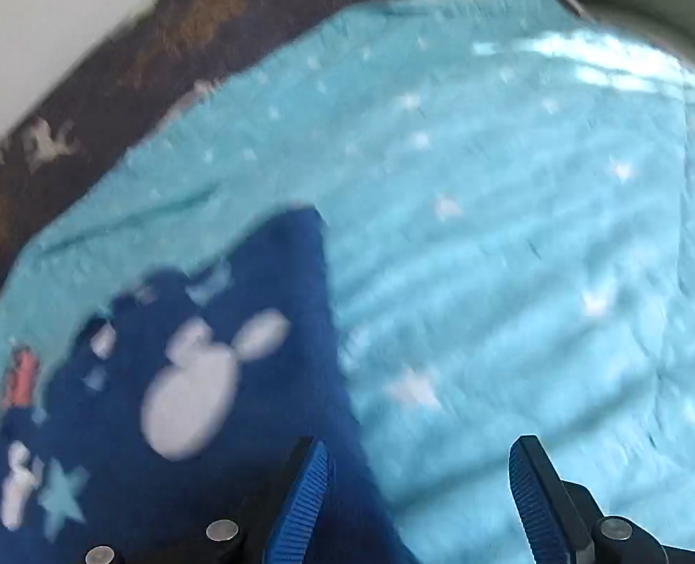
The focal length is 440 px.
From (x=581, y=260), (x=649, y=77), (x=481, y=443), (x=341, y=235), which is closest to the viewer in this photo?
(x=481, y=443)

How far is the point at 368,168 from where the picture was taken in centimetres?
38.9

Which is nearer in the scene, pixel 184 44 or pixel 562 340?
pixel 562 340

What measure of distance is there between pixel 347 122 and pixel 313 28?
435mm

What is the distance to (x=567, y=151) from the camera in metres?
0.306

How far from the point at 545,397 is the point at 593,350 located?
3.5cm

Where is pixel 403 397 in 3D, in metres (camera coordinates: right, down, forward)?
(0.027, 0.056, 0.207)

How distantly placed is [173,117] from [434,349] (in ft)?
2.706

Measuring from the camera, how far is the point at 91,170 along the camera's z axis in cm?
93.9

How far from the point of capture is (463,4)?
68.5 cm

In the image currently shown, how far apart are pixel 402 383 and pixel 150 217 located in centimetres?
68.6

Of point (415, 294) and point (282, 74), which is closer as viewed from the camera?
point (415, 294)

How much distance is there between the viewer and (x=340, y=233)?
0.316m

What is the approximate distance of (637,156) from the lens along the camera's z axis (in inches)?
11.15

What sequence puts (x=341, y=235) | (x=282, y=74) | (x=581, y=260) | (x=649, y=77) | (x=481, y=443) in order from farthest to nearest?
(x=282, y=74), (x=649, y=77), (x=341, y=235), (x=581, y=260), (x=481, y=443)

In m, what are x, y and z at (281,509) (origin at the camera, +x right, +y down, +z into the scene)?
(-0.015, 0.047, 0.082)

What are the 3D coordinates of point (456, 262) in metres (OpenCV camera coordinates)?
(0.064, -0.012, 0.255)

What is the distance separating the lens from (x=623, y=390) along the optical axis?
165 millimetres

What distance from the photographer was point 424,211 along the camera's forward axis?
0.301m

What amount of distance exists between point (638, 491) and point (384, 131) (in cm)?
39.8

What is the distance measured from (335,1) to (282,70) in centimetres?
21.1

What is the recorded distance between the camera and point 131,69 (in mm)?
931
